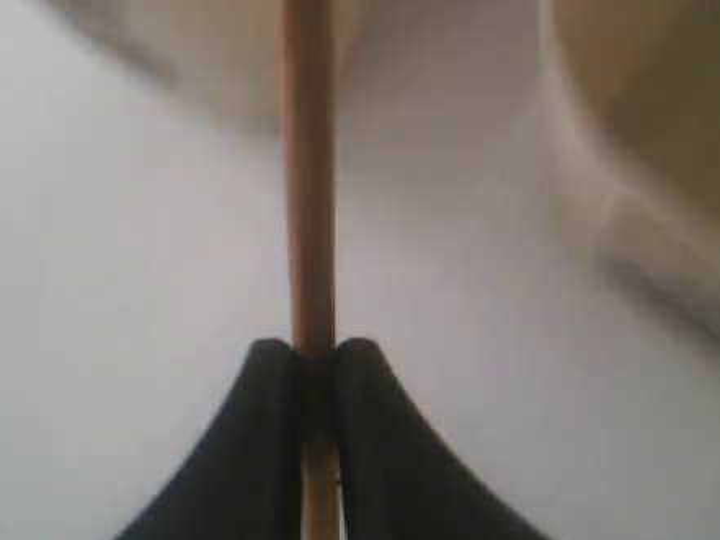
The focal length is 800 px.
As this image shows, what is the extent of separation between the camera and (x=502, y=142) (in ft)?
1.15

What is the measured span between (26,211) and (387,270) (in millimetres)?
176

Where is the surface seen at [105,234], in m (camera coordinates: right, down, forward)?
(-0.119, -0.017, 0.368)

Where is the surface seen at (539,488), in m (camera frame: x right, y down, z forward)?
(0.065, 0.080, 0.306)

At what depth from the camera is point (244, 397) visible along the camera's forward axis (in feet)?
0.35

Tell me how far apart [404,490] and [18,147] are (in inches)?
14.12

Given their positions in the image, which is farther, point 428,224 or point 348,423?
point 428,224

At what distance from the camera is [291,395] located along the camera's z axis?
11.0cm

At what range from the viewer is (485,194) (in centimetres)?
34.4

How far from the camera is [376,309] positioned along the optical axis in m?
0.34

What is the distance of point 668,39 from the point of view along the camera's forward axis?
13.41 inches

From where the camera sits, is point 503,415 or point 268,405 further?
point 503,415

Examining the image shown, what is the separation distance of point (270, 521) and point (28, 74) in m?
0.38

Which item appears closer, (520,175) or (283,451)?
(283,451)

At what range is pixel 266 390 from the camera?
109 millimetres

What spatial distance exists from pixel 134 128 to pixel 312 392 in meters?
0.29

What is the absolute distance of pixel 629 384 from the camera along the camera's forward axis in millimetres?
312

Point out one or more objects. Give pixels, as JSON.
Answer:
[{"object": "thin wooden chopstick", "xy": [304, 126]}]
